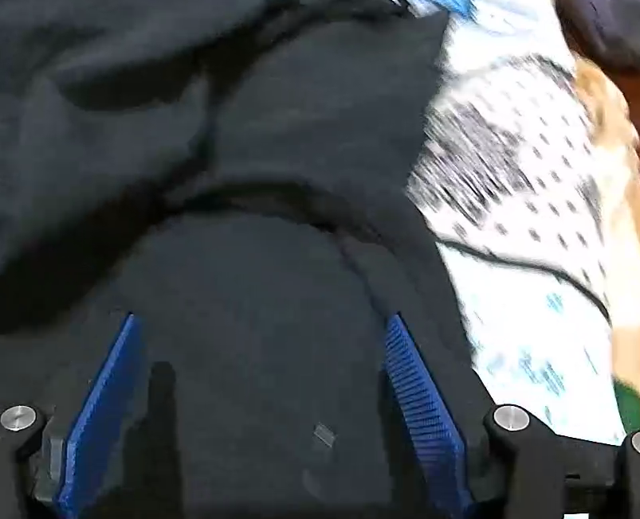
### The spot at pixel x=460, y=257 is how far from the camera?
~19.9 centimeters

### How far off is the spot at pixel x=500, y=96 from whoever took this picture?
~28.0 centimeters

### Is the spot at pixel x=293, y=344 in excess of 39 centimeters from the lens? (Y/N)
N

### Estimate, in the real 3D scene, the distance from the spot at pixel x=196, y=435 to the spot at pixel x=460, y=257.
~12.5 centimeters

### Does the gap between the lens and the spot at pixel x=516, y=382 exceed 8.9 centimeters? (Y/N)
Y

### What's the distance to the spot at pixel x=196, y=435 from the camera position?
~13.6 centimeters

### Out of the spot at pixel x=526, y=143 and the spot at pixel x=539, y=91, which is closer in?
The spot at pixel x=526, y=143

